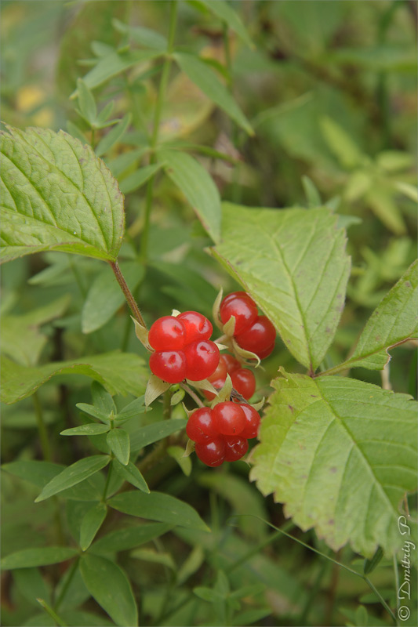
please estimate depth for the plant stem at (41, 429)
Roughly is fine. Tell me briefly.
It's roughly 175 millimetres from the lens.
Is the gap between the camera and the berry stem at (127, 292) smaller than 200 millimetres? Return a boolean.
true
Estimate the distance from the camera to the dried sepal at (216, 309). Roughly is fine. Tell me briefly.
About 139 millimetres.
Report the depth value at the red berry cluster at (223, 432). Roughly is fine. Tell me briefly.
Depth: 124 millimetres.
